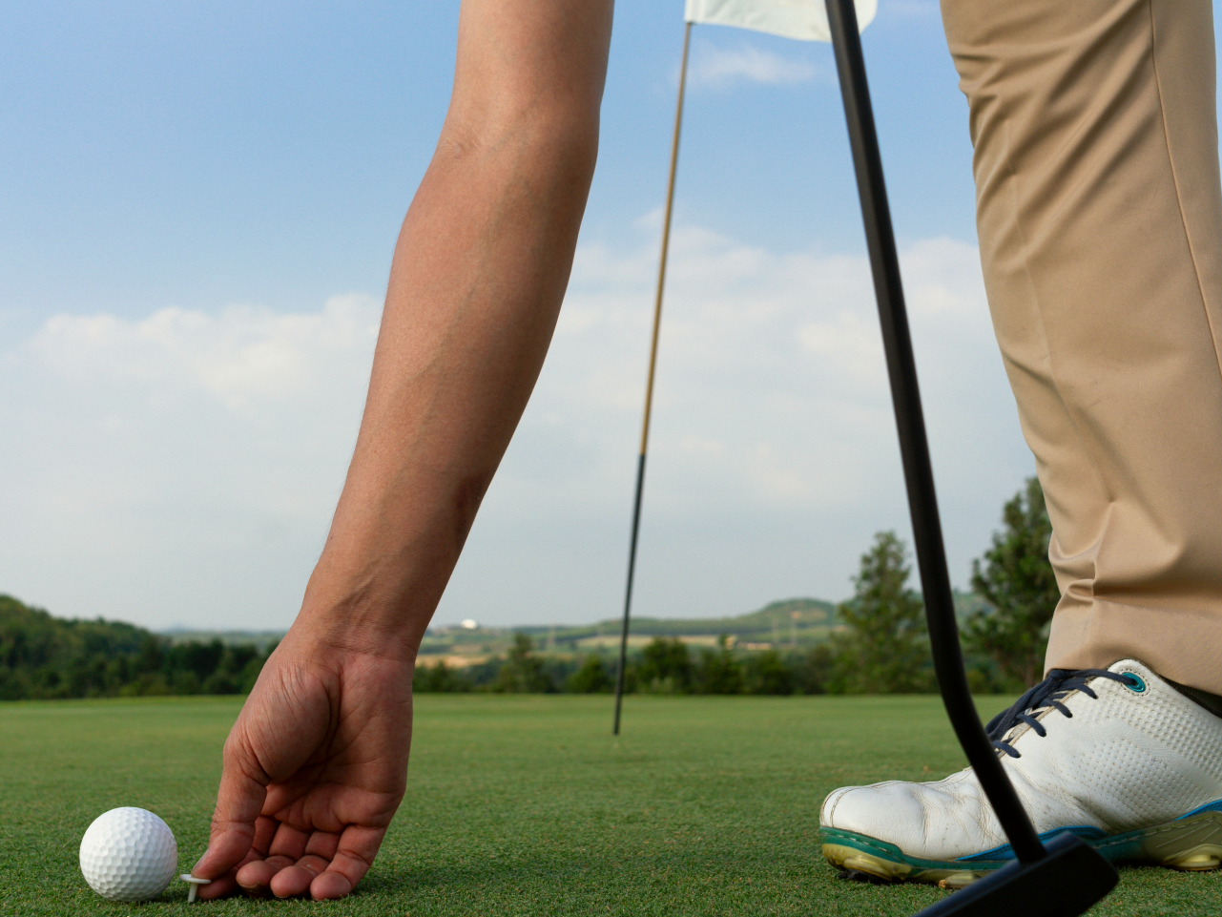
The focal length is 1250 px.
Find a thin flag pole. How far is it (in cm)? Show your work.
Pixel: (650, 402)
Opposite edges: (617, 732), (688, 23)
Apparent size = sqrt((688 - 617)**2 + (732 - 23)**2) = 713 px
Actual size ~ 141.4 cm
Distance = focal length * actual size / apparent size = 1250 * 141.4 / 713 = 247.9 cm
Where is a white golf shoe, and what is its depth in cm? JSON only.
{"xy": [1084, 787], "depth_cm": 68.9}
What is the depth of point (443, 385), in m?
0.585
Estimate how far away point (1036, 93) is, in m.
0.735
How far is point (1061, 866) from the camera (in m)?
0.439
